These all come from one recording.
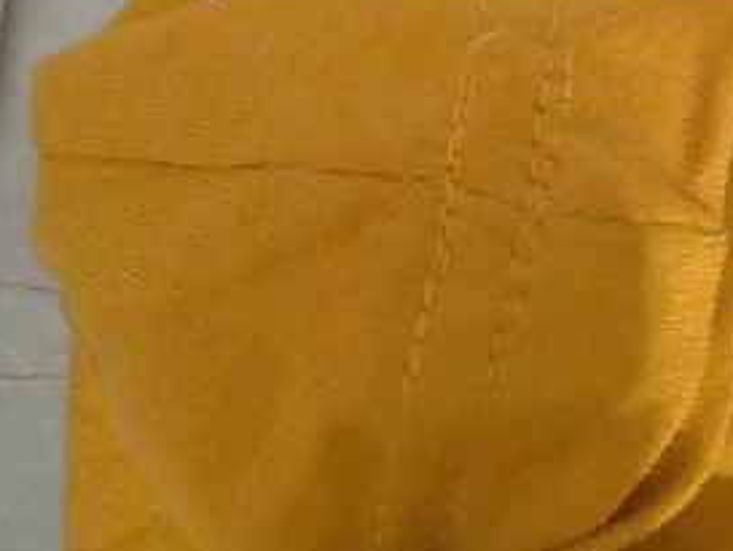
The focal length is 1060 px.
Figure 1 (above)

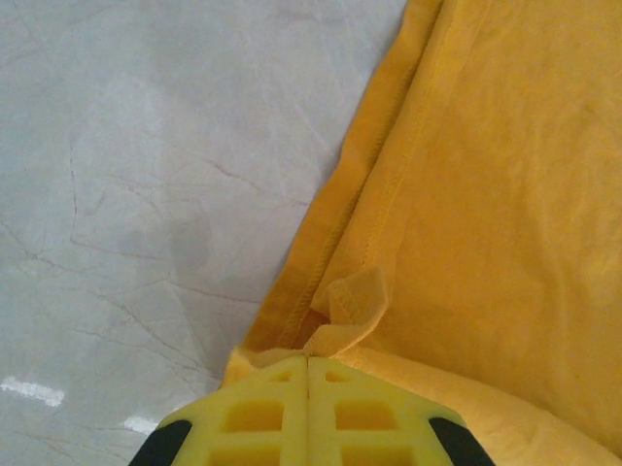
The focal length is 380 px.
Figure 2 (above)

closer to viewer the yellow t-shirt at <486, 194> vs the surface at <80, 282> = the surface at <80, 282>
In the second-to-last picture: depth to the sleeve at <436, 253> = 8.1cm
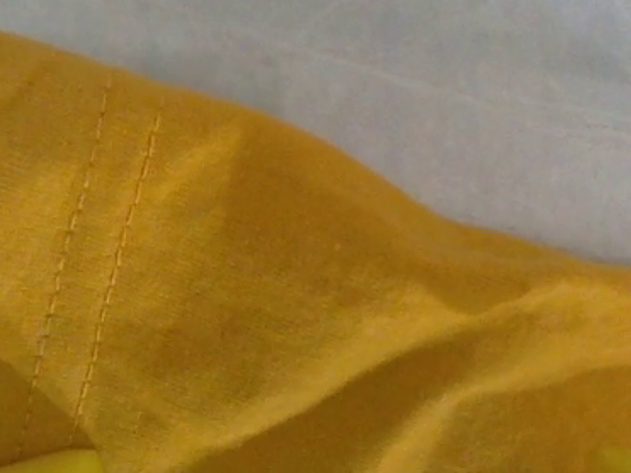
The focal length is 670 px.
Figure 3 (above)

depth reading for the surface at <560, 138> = 10.3cm
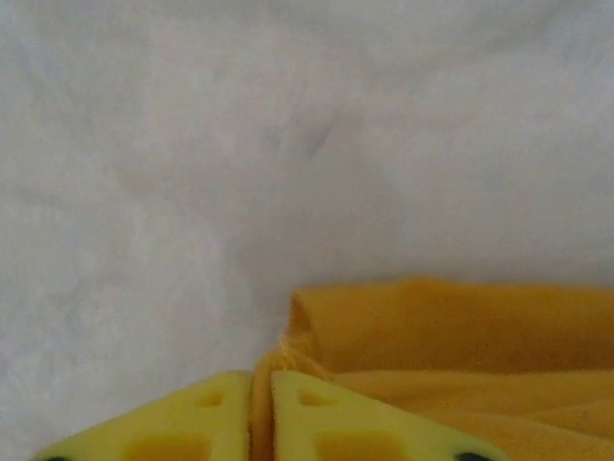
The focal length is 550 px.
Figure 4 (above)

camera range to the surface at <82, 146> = 15.6cm
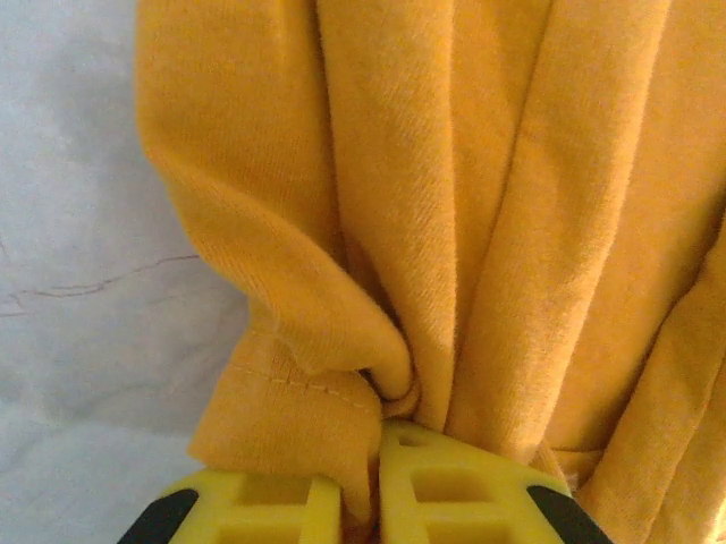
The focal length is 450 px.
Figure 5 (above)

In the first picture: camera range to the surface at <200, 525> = 9.0cm
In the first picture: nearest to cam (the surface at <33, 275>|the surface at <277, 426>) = the surface at <277, 426>
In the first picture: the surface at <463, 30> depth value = 8.1cm
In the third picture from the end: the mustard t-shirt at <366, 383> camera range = 10.0cm
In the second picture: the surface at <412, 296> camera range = 19.5cm
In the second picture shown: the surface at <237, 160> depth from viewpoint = 16.9cm
